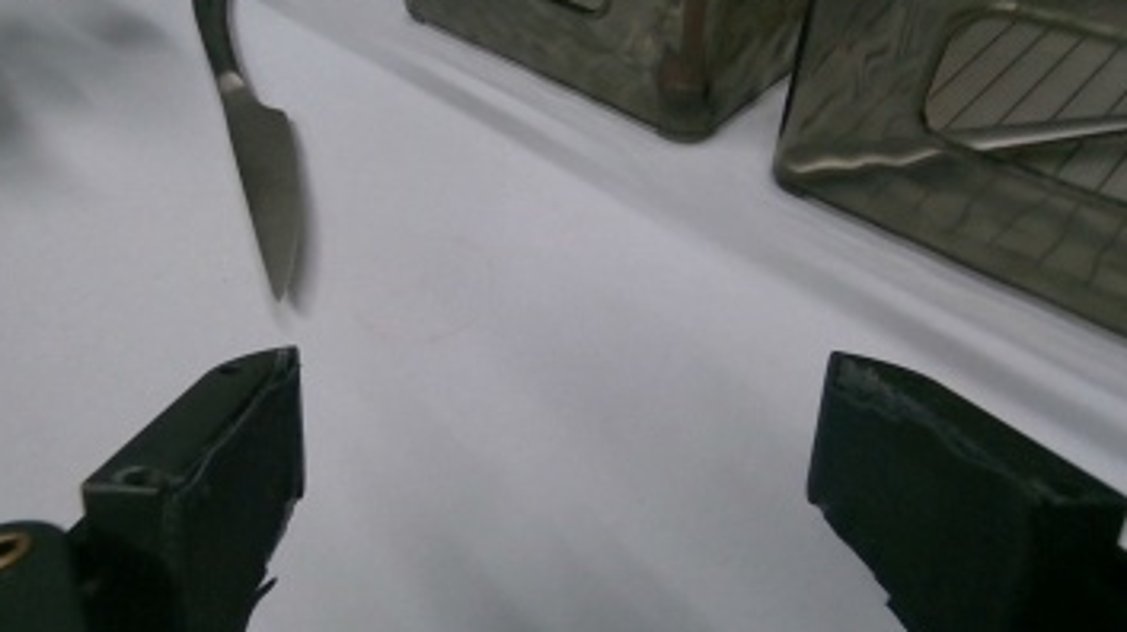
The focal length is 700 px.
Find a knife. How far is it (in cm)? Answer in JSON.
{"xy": [260, 126], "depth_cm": 24.1}
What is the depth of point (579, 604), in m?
0.131
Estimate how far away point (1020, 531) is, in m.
0.063
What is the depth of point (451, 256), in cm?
19.5
